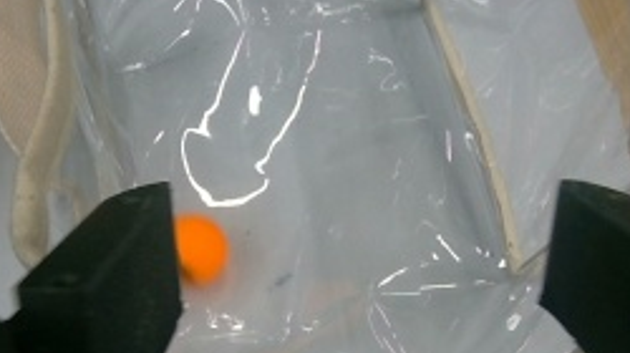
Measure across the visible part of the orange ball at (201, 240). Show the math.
Real span ≈ 3.7 cm
Edges: (198, 215), (206, 280)
Apparent span = sqrt((206 - 198)^2 + (280 - 215)^2) = 65 px
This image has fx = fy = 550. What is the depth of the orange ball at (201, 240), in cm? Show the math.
Depth = focal length * real span / apparent span = 550 * 3.7 / 65 = 31.3 cm
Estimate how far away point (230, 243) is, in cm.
33.1
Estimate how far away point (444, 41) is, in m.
0.374
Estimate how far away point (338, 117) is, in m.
0.359
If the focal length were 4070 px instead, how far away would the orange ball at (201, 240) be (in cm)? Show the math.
Depth = focal length * real span / apparent span = 4070 * 3.7 / 65 = 231.7 cm
